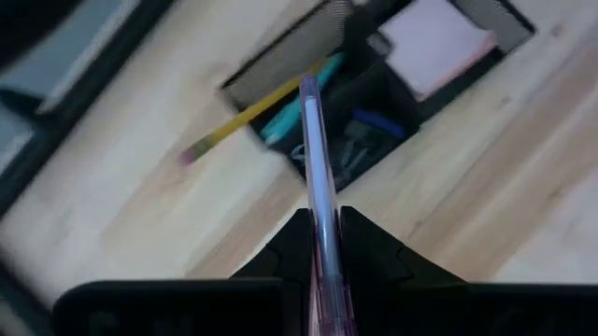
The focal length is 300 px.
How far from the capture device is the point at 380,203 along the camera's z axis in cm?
27.8

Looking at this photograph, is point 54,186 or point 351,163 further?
point 54,186

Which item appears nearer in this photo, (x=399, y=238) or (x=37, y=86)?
(x=399, y=238)

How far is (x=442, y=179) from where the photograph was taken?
27.2 centimetres

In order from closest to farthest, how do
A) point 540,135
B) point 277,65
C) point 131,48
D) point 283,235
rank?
point 283,235
point 277,65
point 540,135
point 131,48

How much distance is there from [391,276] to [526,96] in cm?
28.6

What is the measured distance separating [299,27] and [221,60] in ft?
0.42

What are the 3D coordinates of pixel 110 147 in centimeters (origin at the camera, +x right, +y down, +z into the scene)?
(-19.6, -2.4, 30.9)

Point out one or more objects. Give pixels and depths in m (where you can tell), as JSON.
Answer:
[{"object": "teal pen", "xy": [285, 121], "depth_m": 0.203}, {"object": "yellow pencil", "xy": [248, 117], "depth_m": 0.195}, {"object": "clear purple pen", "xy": [313, 140]}]

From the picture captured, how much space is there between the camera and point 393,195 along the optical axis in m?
0.28

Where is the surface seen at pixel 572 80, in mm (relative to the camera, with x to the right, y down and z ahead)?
(236, -79, 261)

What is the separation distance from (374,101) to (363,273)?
0.733 ft

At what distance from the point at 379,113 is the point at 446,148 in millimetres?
68

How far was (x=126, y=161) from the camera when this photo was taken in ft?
1.01

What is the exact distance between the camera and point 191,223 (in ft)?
0.98

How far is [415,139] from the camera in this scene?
275mm

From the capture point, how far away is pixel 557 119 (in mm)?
262

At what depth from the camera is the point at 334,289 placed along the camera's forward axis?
79 millimetres
